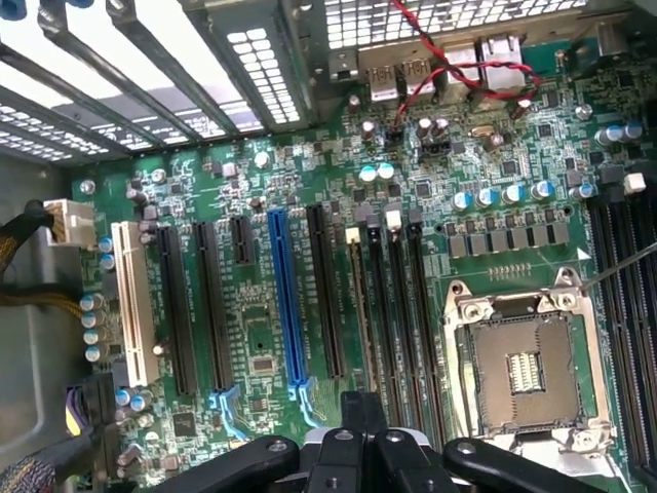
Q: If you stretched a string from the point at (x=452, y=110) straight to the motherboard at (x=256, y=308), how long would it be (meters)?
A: 0.150
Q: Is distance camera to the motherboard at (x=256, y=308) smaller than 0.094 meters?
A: No.
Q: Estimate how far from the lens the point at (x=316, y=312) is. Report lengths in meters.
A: 0.217
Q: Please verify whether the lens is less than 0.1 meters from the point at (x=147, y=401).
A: No.
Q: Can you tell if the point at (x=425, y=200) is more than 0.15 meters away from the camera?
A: Yes.
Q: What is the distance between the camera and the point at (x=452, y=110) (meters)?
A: 0.215
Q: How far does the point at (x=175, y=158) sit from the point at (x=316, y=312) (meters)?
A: 0.116
